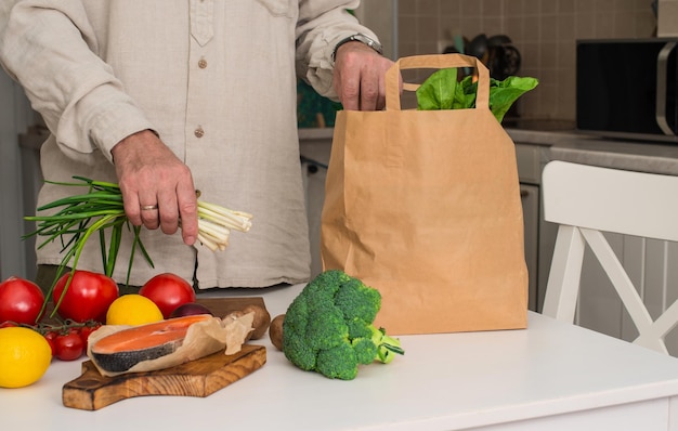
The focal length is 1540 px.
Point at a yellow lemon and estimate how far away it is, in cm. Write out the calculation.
Pixel: (132, 311)
Edges: (106, 313), (159, 310)
Size in the image = √((159 − 106)² + (313 − 310)²) = 53 px
Real size ≈ 6.7 cm
Depth = focal length × real size / size in the image = 1540 × 6.7 / 53 = 194.7 cm
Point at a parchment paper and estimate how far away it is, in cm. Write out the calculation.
Pixel: (191, 344)
Edges: (91, 357), (251, 329)
Size in the image = √((251 − 91)² + (357 − 329)²) = 162 px
Real size ≈ 19.4 cm
Depth = focal length × real size / size in the image = 1540 × 19.4 / 162 = 184.4 cm
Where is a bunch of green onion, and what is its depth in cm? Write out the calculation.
Pixel: (115, 220)
Edges: (26, 218), (249, 226)
Size in the image = √((249 − 26)² + (226 − 218)²) = 223 px
Real size ≈ 30.8 cm
Depth = focal length × real size / size in the image = 1540 × 30.8 / 223 = 212.7 cm
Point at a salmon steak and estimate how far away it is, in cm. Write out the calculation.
Pixel: (142, 342)
Edges: (94, 360), (212, 317)
Size in the image = √((212 − 94)² + (360 − 317)²) = 126 px
Real size ≈ 14.7 cm
Depth = focal length × real size / size in the image = 1540 × 14.7 / 126 = 179.7 cm
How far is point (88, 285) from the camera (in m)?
2.002
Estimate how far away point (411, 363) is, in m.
1.913
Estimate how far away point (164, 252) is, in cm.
235.2
